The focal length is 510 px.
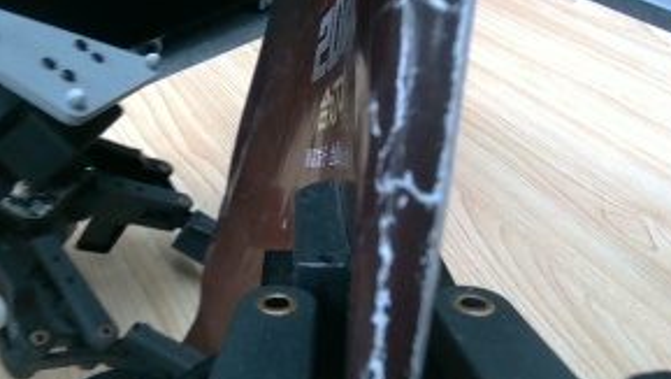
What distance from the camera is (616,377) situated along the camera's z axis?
0.723 feet

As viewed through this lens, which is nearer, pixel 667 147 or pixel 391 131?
pixel 391 131

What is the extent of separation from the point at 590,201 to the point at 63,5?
52.25 inches

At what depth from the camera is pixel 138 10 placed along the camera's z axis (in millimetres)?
1361

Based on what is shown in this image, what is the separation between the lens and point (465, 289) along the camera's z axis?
0.076 meters

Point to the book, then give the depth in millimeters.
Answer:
(393,145), 53 millimeters

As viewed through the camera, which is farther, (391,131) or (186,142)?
(186,142)

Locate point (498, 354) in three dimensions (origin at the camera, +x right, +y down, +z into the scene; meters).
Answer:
(0.019, 0.020, 0.062)

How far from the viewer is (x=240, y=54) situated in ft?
1.364

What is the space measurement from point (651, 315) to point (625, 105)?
0.519 feet

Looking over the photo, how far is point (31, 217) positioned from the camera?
0.586 feet

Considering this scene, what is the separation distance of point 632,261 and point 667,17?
1387 millimetres

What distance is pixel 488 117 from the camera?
1.122 feet

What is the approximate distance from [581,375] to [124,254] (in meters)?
0.237

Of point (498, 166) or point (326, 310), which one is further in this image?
point (498, 166)

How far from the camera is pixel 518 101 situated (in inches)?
13.84

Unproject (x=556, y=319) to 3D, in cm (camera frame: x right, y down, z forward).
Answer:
(10.2, 6.0, 24.0)

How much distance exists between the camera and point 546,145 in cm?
32.0
